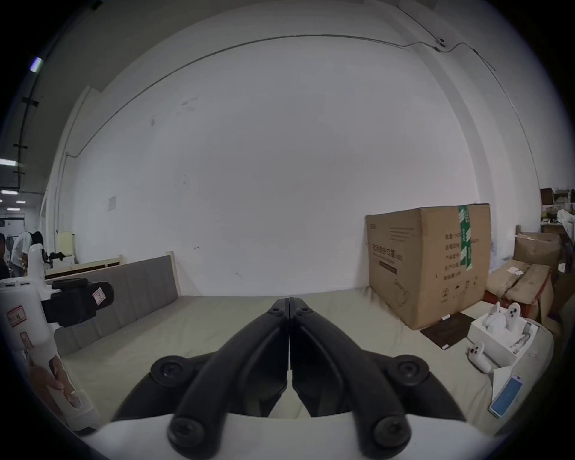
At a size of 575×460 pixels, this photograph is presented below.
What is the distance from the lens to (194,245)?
1.211 meters

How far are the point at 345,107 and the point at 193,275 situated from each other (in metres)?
1.826

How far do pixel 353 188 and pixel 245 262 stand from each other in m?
0.920

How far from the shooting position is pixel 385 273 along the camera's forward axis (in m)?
0.821

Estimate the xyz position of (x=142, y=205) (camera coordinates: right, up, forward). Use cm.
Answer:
(-142.8, 24.0, 126.4)

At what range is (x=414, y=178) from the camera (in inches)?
40.50

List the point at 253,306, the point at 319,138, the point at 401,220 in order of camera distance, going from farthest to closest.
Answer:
the point at 319,138, the point at 253,306, the point at 401,220

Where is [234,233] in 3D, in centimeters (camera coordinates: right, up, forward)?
(-37.6, -2.3, 117.9)

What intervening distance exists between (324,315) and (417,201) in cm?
105.7

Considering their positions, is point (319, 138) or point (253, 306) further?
point (319, 138)

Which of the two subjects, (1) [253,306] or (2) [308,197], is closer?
(1) [253,306]

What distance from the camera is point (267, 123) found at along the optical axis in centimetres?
114.3

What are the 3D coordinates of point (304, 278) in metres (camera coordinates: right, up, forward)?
(0.117, -0.336, 1.140)

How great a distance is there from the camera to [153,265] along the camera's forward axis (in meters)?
0.965

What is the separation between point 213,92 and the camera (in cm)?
118.8

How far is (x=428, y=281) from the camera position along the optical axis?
484mm

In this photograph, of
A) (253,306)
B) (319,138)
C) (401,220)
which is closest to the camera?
(401,220)

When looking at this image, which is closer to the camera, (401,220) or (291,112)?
(401,220)

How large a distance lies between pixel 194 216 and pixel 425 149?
77.92 inches

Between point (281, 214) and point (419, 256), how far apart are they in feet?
2.821

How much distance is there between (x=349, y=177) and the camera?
1.095 m

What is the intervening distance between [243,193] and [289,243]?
48.5 centimetres

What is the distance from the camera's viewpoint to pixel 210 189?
46.92 inches
